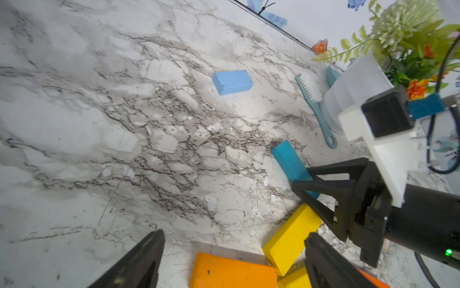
Hey, is the light-blue block at pixel (x=230, y=81) within 10 cm of your fingertips right now?
Answer: no
With depth held fixed, what translation aligns the gripper with the teal brush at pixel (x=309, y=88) (cm)? Reply in plain English.
Answer: 15.9 cm to the right and 3.8 cm up, then it's aligned.
Give the depth of the teal brush relative to the camera. Give it in cm. Reply in plain English.
Answer: Roughly 33.3 cm.
